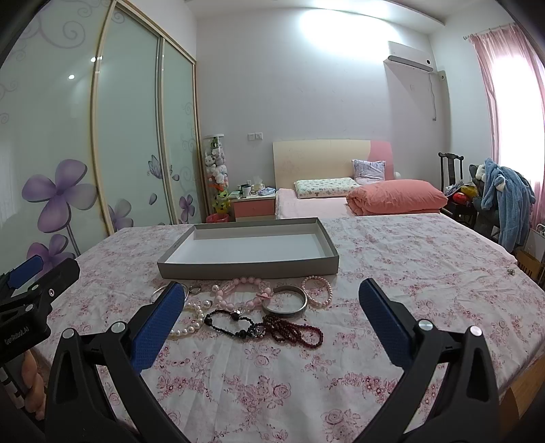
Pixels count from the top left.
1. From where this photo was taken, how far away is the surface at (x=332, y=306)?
27 centimetres
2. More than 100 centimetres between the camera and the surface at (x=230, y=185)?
yes
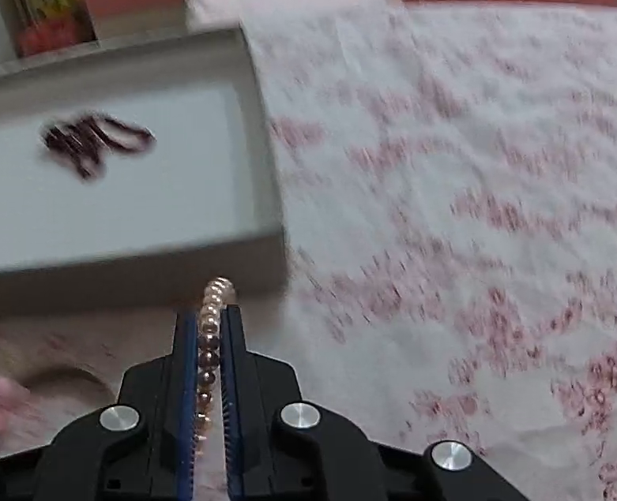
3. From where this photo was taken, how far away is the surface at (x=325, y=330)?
19 centimetres
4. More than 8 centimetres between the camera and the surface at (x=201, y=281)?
yes
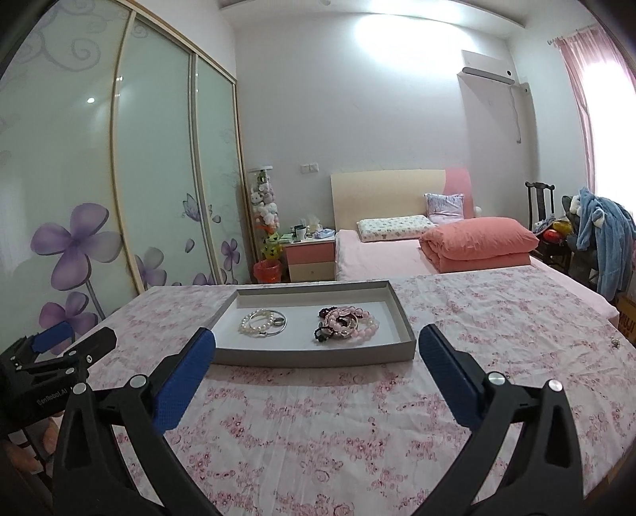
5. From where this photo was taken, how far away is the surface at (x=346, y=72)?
198 centimetres
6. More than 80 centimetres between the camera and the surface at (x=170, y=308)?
no
